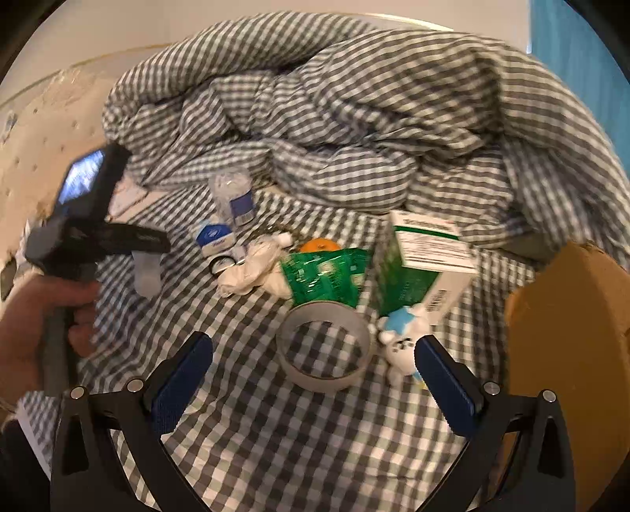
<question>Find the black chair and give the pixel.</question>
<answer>no black chair visible</answer>
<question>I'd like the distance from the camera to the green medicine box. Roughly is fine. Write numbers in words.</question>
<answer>nineteen centimetres</answer>
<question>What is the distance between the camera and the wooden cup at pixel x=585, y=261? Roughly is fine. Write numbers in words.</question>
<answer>not found</answer>
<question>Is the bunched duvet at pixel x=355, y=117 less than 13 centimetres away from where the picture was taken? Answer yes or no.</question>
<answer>no</answer>
